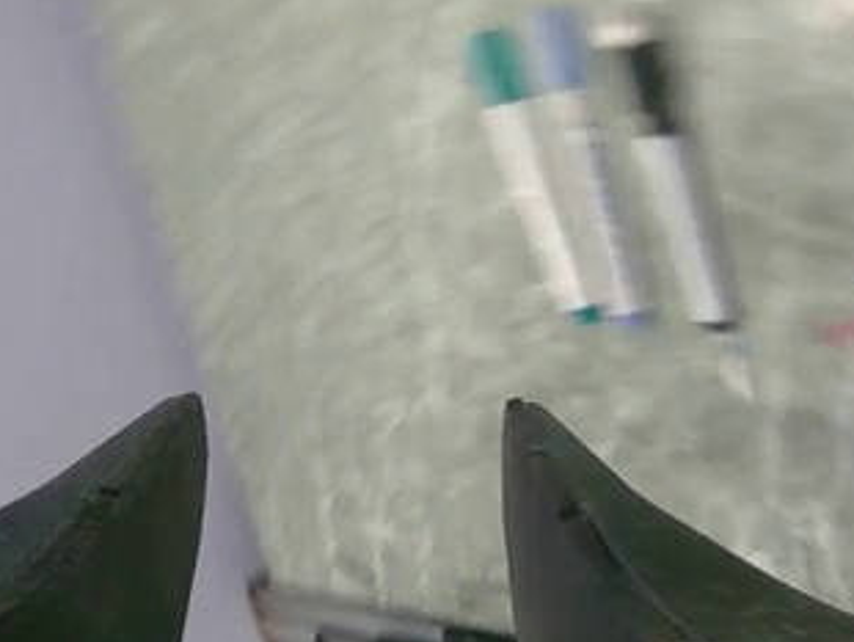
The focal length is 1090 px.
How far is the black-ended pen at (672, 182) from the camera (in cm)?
37.9
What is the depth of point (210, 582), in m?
0.831
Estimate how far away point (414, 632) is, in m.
0.632
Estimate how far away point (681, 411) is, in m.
0.404
